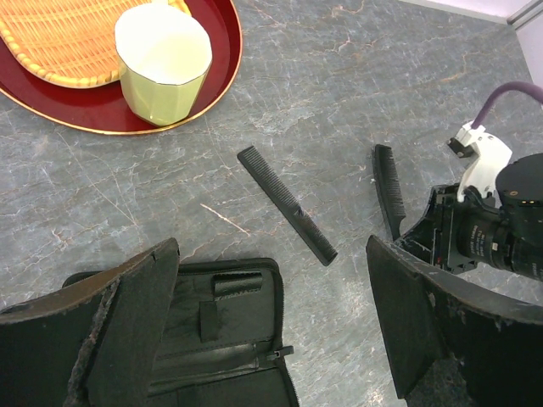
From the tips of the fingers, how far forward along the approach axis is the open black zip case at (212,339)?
32 mm
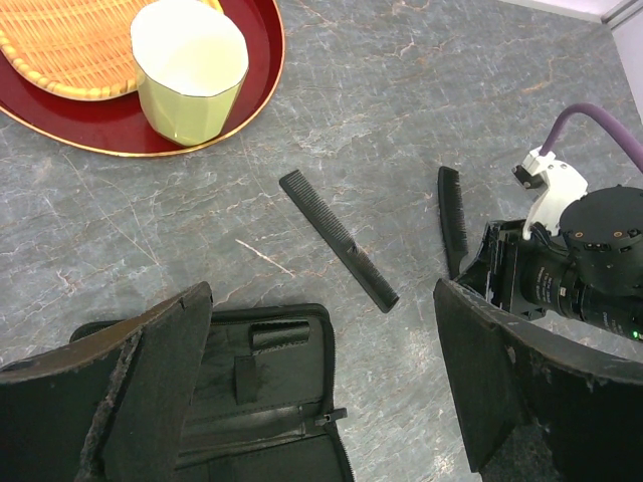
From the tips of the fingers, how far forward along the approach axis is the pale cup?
200 mm
